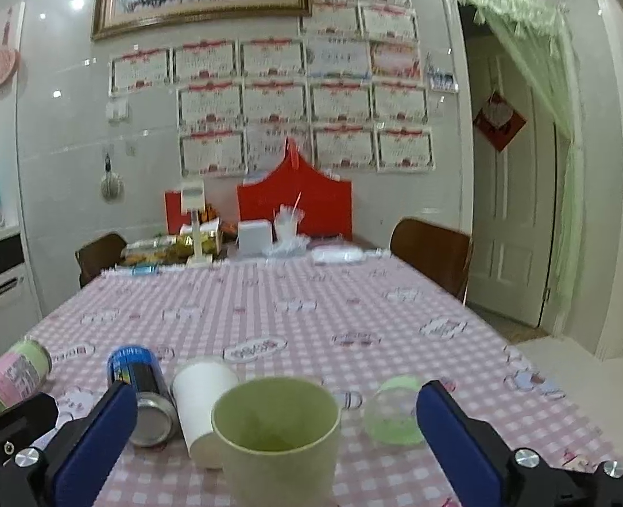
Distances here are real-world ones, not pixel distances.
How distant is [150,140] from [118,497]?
1.387 m

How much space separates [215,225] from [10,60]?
136.2 centimetres

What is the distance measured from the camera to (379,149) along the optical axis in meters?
1.468

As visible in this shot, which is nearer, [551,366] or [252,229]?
[252,229]

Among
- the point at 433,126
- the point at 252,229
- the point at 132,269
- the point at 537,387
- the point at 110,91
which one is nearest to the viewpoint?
the point at 537,387

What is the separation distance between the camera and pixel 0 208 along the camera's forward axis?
119.9 cm

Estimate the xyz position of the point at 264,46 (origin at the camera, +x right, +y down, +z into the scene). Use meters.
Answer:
(-0.173, -0.872, 1.302)

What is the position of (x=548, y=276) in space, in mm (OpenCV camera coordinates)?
(1548, 109, 1929)

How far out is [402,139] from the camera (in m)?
1.472

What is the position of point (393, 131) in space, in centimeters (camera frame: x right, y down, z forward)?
(36.0, -53.0, 145.9)

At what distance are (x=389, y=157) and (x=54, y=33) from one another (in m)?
1.685

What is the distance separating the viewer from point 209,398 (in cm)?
27.5

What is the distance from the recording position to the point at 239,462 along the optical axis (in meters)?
0.168

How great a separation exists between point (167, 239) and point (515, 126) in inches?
85.30

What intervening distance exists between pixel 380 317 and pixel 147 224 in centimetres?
115.7

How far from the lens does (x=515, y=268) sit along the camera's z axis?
84.27 inches

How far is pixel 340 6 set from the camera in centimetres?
130.1

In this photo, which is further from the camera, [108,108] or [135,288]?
[108,108]

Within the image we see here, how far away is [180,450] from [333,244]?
0.917 m

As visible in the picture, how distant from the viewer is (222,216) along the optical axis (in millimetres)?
1427

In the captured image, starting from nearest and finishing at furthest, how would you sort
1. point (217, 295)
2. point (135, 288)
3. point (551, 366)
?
1. point (217, 295)
2. point (135, 288)
3. point (551, 366)

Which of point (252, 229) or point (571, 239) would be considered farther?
point (571, 239)

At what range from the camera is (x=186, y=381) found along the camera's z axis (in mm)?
296
